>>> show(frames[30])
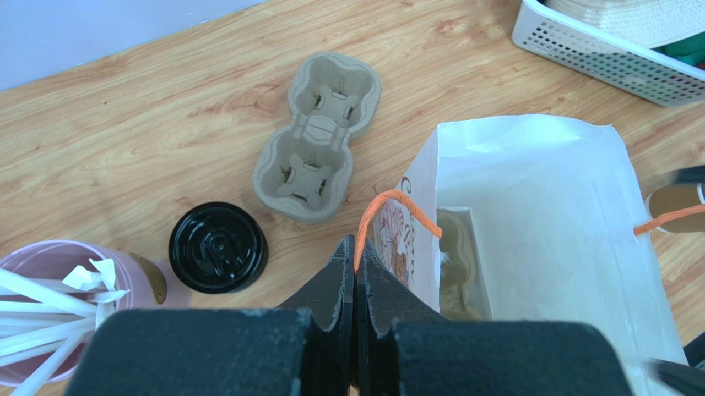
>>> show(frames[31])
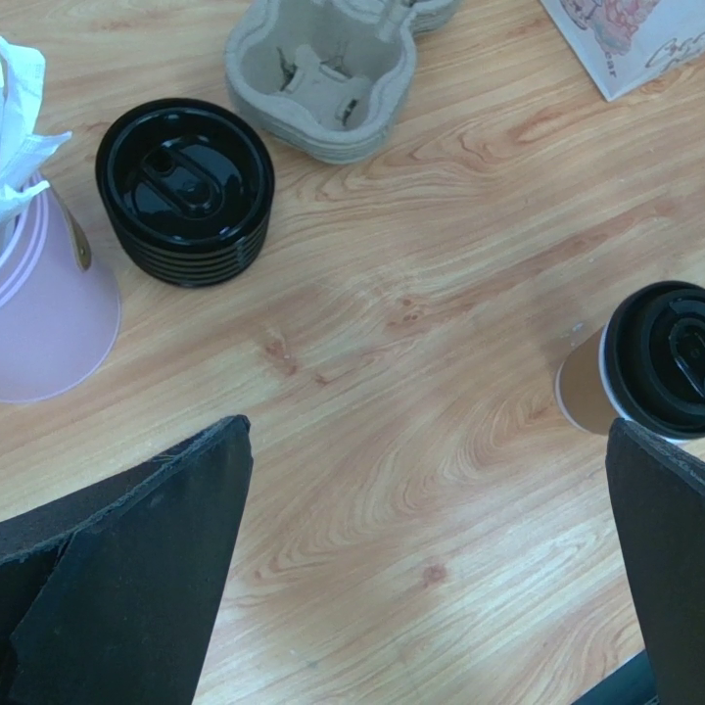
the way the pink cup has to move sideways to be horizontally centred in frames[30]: right.
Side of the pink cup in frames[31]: left.
